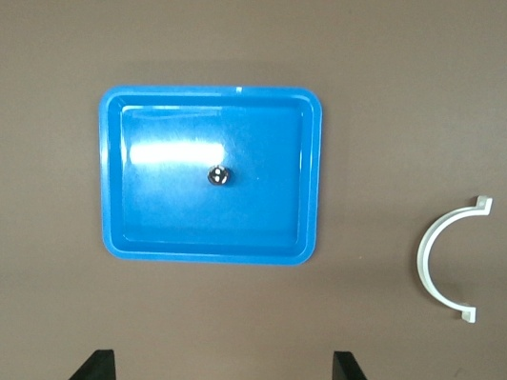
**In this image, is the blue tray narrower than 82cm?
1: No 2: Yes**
2

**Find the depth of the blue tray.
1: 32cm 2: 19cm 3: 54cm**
3

